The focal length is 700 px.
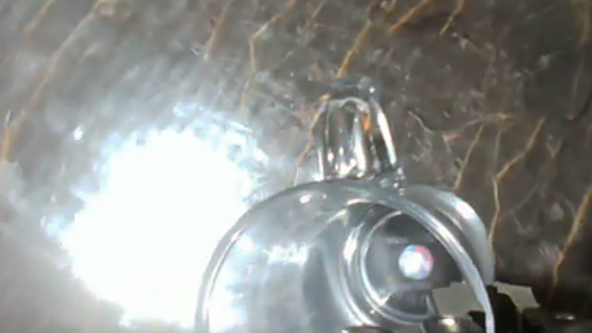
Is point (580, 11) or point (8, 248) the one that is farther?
point (580, 11)

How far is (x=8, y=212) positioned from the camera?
0.35 m

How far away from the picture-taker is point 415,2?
0.37 meters

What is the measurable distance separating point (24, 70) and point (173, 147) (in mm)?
81

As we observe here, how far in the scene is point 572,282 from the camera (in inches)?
14.14

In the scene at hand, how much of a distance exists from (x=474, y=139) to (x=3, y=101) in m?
0.24

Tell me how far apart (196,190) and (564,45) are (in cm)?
21.0

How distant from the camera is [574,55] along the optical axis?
1.215 ft

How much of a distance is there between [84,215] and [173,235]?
0.142 ft

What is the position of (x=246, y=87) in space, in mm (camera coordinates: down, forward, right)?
(-40, 361, -25)

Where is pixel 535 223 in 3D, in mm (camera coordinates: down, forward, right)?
(30, 361, 125)

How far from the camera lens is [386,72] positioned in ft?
1.20

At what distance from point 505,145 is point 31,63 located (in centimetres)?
24.4

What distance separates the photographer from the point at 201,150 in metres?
0.36

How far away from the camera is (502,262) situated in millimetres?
359

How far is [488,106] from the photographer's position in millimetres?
366

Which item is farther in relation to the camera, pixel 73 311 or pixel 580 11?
pixel 580 11

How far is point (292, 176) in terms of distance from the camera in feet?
1.18

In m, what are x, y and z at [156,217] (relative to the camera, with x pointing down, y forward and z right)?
(0.025, 0.354, -0.068)
